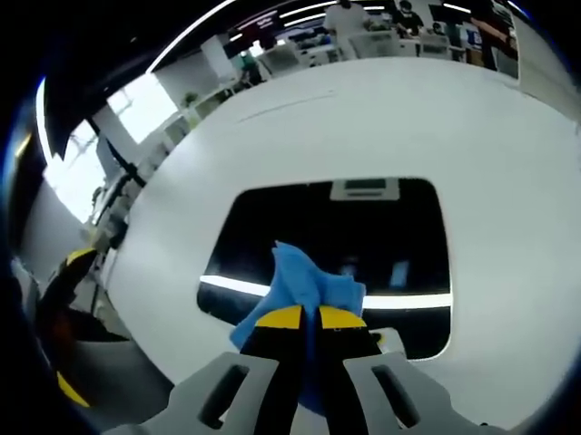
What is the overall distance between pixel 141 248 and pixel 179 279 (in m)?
0.199

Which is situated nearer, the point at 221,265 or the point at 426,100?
the point at 221,265

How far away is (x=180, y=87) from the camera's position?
10.965 ft

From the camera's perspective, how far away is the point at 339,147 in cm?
23.9

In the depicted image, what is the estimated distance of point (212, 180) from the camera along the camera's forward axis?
31.1 cm

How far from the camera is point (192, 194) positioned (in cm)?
31.5

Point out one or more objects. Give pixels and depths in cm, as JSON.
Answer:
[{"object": "blue cloth", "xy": [304, 283], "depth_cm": 11.6}]

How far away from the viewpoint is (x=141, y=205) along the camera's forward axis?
45.1 centimetres

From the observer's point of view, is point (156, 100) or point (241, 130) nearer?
point (241, 130)

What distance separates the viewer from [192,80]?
3.523 meters

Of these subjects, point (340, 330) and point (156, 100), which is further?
point (156, 100)

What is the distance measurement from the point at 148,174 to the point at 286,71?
152.00 inches

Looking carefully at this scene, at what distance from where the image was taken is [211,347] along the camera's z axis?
13.8 cm

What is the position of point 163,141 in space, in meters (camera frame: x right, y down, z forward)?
(-3.285, -1.936, 3.453)

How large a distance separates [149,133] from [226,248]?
197.72 inches

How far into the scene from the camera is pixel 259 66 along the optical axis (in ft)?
5.184

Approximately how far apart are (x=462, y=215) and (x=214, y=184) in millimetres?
345

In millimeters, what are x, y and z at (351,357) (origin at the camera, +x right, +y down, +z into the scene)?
(20, 54, 61)
